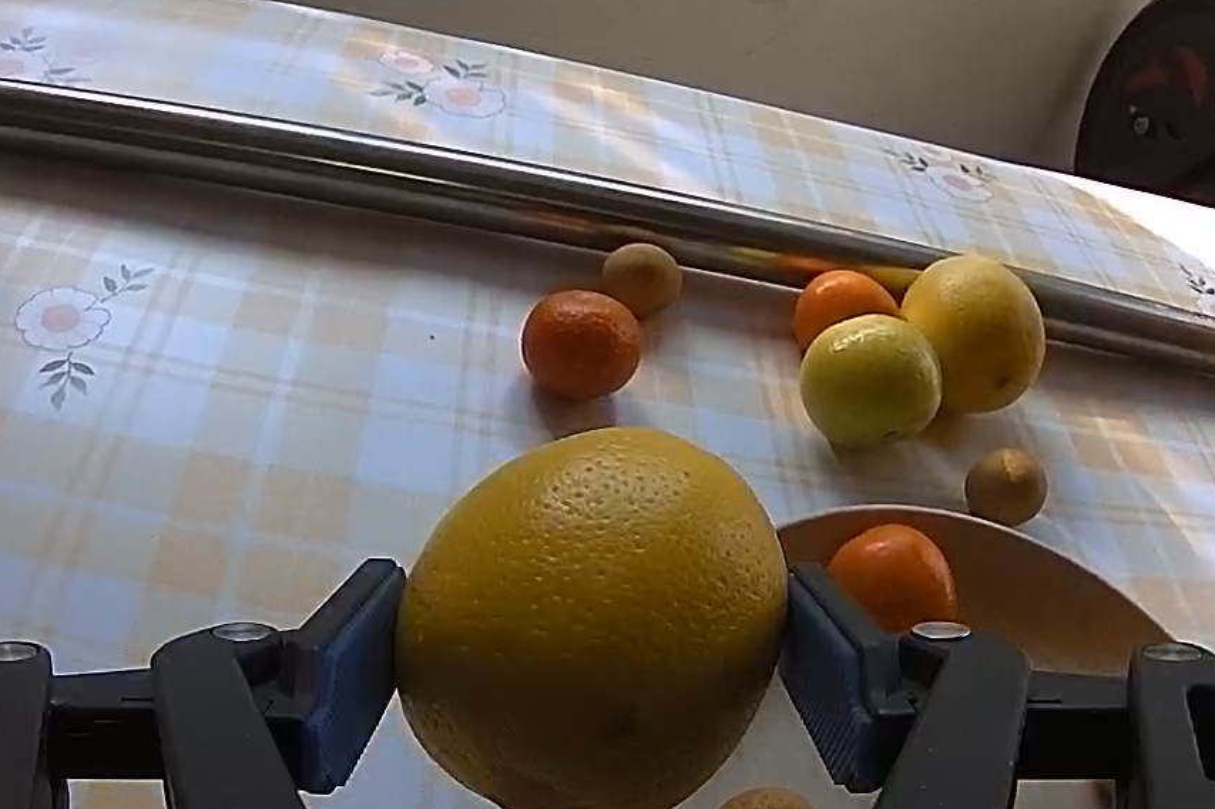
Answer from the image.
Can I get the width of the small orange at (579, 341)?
Around 38 mm
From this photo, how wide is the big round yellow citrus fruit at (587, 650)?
Around 47 mm
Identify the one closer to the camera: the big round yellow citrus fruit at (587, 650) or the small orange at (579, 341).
The big round yellow citrus fruit
